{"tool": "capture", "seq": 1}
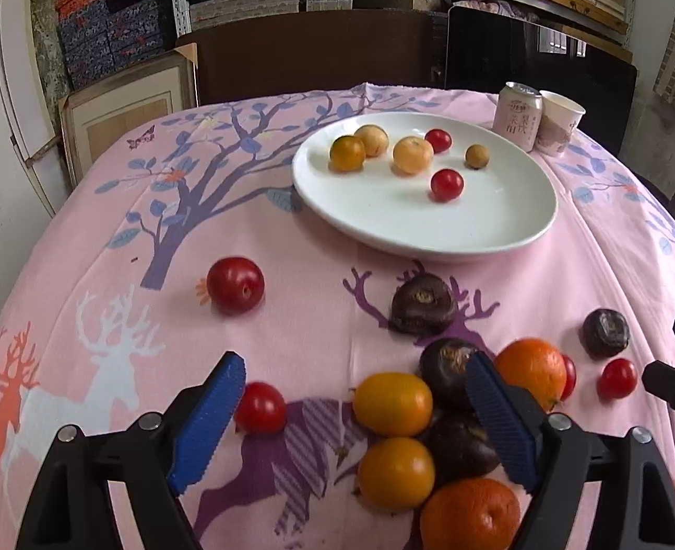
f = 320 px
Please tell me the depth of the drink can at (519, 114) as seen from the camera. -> 327 mm
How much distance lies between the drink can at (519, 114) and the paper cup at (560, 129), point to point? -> 72 mm
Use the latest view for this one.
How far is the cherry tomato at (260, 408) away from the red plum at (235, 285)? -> 80 mm
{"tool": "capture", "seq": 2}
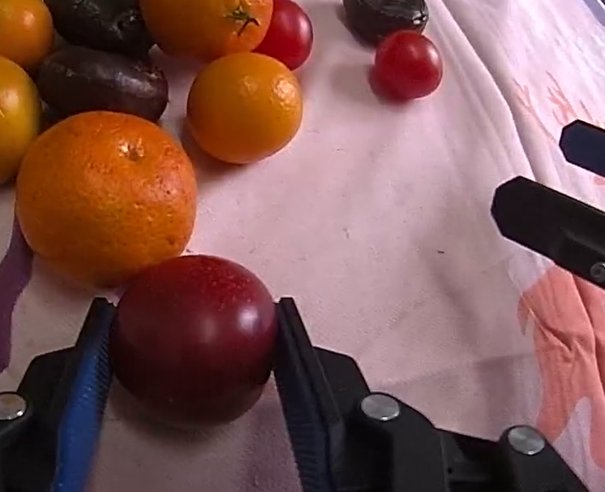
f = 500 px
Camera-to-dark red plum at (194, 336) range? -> 94 mm
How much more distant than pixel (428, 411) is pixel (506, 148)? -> 70 mm
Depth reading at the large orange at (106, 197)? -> 103 mm
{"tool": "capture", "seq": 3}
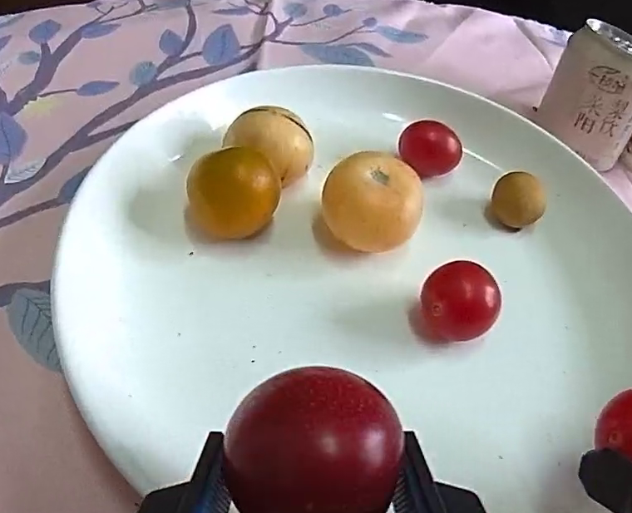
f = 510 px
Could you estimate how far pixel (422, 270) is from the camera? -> 213 mm
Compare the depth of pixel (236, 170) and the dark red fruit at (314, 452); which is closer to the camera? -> the dark red fruit at (314, 452)
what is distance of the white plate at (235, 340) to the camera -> 178 mm
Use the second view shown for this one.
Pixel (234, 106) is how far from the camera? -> 140 mm
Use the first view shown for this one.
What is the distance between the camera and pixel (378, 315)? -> 209 mm
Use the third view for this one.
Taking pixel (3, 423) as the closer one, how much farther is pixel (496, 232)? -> 90 mm
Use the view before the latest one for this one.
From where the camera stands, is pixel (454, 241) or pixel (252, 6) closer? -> pixel (252, 6)
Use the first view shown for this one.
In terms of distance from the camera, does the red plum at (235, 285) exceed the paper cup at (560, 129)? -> nope
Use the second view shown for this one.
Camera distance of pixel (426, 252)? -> 173 mm
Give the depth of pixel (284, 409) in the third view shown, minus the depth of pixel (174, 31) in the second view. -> -47 mm
